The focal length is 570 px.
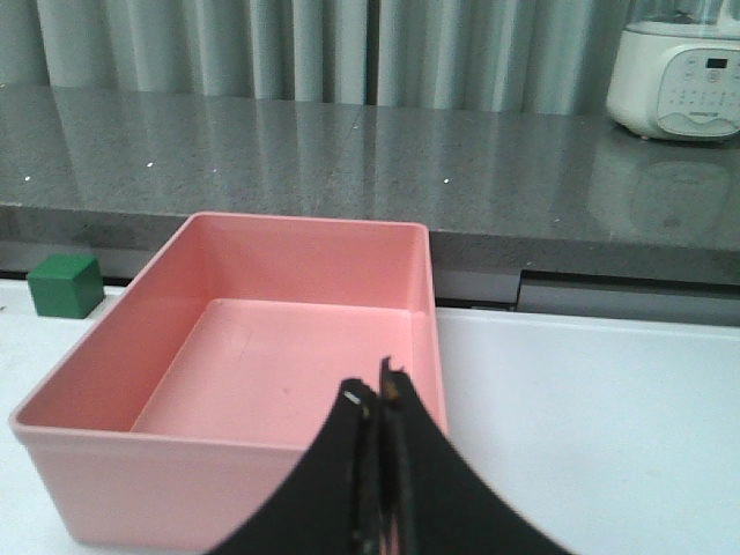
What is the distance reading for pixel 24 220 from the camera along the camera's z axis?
2.004ft

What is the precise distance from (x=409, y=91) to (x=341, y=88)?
0.463 ft

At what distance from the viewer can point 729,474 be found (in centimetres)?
43.2

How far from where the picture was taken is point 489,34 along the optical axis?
3.682 ft

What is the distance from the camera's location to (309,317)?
595 millimetres

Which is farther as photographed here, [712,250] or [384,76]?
[384,76]

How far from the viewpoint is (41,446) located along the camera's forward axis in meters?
0.310

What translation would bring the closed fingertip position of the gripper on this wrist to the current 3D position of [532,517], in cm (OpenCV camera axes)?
(11.0, 14.1, 27.5)

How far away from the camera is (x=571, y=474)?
42.7 centimetres

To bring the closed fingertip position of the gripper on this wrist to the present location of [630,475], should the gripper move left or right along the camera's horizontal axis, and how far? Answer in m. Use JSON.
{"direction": "right", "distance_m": 0.194}

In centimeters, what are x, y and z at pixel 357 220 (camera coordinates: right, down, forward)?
(-0.9, -4.7, 60.9)

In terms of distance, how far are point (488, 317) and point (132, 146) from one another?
1.813 ft

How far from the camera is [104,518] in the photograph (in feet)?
1.120

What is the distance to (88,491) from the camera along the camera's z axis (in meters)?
0.328

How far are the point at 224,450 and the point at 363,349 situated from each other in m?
0.257

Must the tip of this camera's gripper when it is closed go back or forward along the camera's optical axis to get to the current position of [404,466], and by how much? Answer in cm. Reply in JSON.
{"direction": "back", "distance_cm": 3.6}

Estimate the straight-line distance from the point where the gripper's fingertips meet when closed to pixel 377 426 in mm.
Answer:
22

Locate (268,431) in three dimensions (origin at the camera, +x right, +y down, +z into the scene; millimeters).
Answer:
(-76, 131, 446)

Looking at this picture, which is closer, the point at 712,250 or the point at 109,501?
the point at 109,501

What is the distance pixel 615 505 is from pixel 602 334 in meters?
0.227

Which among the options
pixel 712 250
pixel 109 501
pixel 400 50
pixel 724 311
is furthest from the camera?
pixel 400 50

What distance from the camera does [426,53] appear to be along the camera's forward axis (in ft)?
3.760

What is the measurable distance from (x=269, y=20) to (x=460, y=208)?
0.708 m

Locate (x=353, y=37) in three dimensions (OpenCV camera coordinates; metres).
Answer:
(-0.026, -0.445, 1.124)

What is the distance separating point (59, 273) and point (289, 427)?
29.5 cm

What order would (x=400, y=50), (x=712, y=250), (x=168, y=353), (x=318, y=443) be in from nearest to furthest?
(x=318, y=443) < (x=168, y=353) < (x=712, y=250) < (x=400, y=50)

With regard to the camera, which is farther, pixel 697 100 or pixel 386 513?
pixel 697 100
